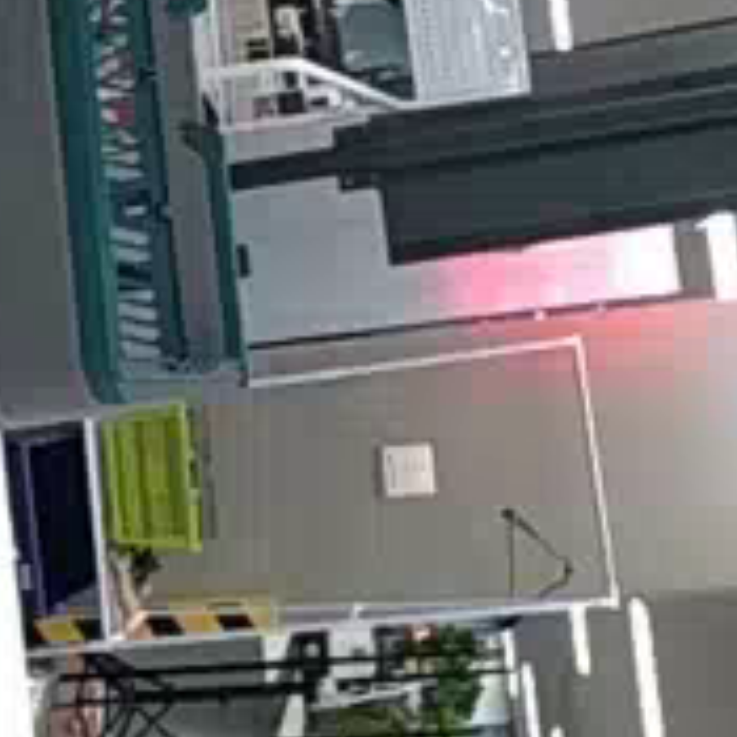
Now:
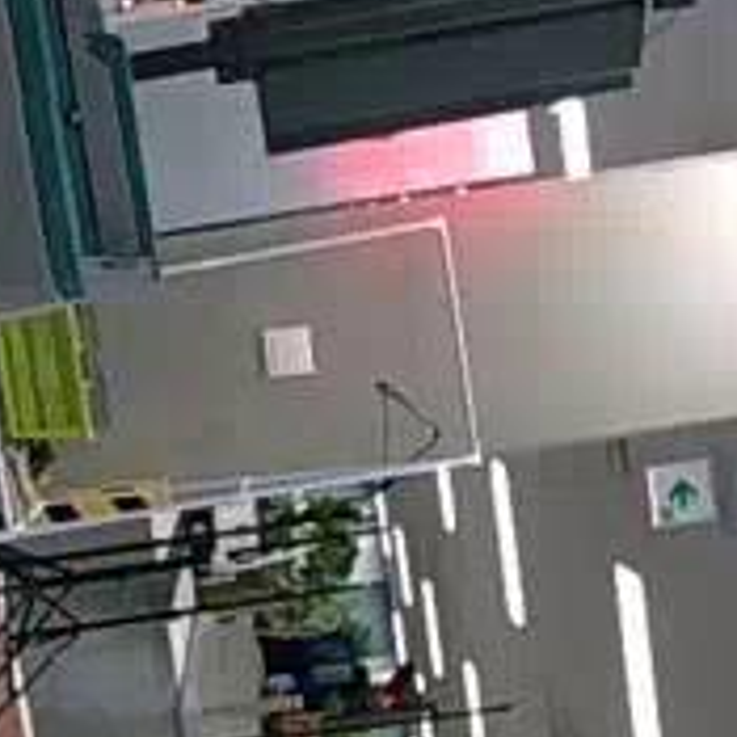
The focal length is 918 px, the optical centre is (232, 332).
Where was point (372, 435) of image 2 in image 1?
[497, 567]
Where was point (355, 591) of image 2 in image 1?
[477, 734]
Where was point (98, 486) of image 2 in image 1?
[202, 600]
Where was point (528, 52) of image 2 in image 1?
[675, 162]
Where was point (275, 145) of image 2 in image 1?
[401, 254]
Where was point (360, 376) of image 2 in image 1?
[484, 502]
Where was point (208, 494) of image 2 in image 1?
[318, 618]
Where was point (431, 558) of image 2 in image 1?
[562, 705]
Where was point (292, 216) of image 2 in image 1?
[416, 329]
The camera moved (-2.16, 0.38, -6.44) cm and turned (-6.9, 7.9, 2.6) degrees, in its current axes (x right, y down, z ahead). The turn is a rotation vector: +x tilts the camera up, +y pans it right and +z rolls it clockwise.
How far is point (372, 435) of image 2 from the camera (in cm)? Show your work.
Match in image 1: (497, 567)
Lens distortion: small
Corrected for the turn = (497, 567) rotated by (6.9, -7.9, -2.6) degrees = (367, 438)
Parallax in x = 367 - 372 = -5 px, too small to triangulate
Depth by eye ~ 239.9 cm
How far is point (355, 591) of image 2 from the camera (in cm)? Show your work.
Match in image 1: (477, 734)
Lens distortion: small
Corrected for the turn = (477, 734) rotated by (6.9, -7.9, -2.6) degrees = (352, 592)
Parallax in x = 352 - 355 = -3 px, too small to triangulate
Depth by eye ~ 607.4 cm
